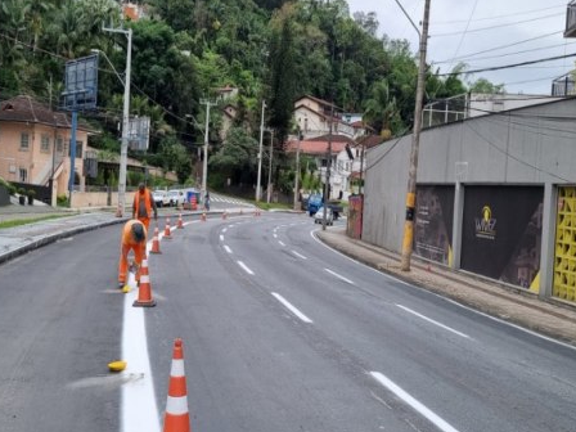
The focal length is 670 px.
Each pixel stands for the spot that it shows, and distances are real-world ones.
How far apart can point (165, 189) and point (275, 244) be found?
33765 mm

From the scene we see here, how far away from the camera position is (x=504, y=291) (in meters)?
17.9

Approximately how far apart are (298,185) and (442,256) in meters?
55.3

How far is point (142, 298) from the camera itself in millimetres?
10560

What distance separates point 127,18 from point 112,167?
20744 mm

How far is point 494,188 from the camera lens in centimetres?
1953

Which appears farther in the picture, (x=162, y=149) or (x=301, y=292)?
(x=162, y=149)

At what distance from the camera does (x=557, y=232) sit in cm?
1617

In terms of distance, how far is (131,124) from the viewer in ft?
157

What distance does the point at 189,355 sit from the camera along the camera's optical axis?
767 centimetres

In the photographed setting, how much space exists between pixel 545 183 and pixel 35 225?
60.0ft

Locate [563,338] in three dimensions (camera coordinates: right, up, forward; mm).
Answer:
(4789, -2133, 11765)

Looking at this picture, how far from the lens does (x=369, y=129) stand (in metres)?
80.0

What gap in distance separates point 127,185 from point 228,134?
20600mm

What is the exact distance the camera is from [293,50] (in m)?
78.7

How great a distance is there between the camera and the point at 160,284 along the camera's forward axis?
42.9 ft

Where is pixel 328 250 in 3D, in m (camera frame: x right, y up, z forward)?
(1.67, -1.41, 27.70)

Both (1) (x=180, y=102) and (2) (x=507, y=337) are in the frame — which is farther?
(1) (x=180, y=102)

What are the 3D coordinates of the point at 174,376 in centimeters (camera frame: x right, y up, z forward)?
(-81, -114, 474)

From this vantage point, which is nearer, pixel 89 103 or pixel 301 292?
pixel 301 292

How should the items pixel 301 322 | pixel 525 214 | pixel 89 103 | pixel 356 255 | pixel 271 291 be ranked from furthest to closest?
pixel 89 103 > pixel 356 255 > pixel 525 214 > pixel 271 291 > pixel 301 322

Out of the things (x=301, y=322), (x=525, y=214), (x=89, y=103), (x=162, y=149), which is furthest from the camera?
(x=162, y=149)

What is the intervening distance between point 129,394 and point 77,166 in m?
50.1
